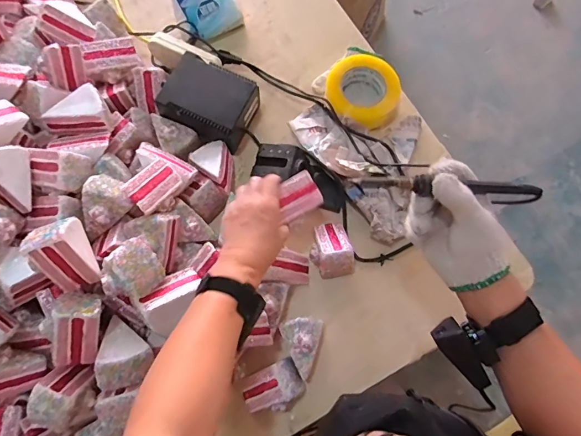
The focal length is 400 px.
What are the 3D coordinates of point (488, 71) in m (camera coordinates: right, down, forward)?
(0.849, -0.630, 1.701)

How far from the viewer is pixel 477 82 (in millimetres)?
1731

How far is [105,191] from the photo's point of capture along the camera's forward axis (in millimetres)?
537

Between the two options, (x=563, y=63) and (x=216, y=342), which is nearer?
(x=216, y=342)

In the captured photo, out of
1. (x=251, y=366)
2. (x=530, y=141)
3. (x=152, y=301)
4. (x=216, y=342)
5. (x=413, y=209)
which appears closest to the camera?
(x=216, y=342)

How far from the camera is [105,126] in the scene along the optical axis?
0.615m

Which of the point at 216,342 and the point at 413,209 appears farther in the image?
the point at 413,209

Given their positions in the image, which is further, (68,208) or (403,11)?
(403,11)

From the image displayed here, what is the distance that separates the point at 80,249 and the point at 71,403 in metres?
0.186

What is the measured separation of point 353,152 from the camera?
680mm

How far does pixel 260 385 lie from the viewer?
0.564 meters

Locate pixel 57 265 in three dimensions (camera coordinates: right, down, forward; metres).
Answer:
(-0.281, 0.058, 0.477)

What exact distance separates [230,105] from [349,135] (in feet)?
0.683

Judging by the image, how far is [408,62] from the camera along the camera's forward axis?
162.0cm

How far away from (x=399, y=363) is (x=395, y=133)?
1.287 ft

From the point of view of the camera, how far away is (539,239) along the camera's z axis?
1.450 meters

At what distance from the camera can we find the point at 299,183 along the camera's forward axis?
56.1 cm

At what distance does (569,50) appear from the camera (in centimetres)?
163.5

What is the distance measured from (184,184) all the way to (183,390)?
0.340 metres

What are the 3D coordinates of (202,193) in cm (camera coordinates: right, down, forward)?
(-14.1, -3.8, 63.4)

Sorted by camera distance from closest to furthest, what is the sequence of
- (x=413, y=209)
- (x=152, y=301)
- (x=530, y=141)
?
1. (x=413, y=209)
2. (x=152, y=301)
3. (x=530, y=141)

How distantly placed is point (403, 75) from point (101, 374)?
1.549 meters

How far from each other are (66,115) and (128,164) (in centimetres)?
11.2
